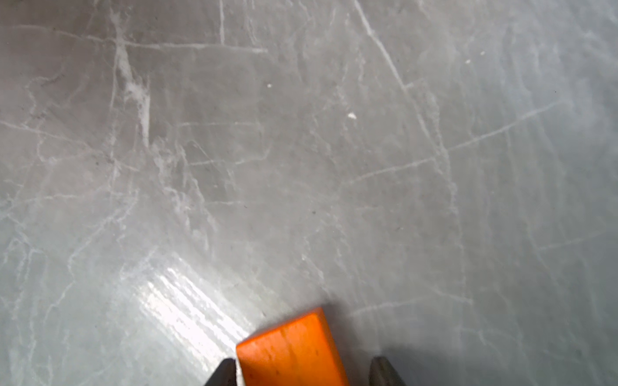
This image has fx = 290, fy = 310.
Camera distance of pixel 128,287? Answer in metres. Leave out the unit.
0.114

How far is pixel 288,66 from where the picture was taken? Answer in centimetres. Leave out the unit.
12.4

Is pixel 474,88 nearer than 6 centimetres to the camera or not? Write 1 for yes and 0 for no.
0

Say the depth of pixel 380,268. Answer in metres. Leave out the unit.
0.103

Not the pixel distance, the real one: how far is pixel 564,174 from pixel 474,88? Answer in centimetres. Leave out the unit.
4.1

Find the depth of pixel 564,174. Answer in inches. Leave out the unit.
4.0

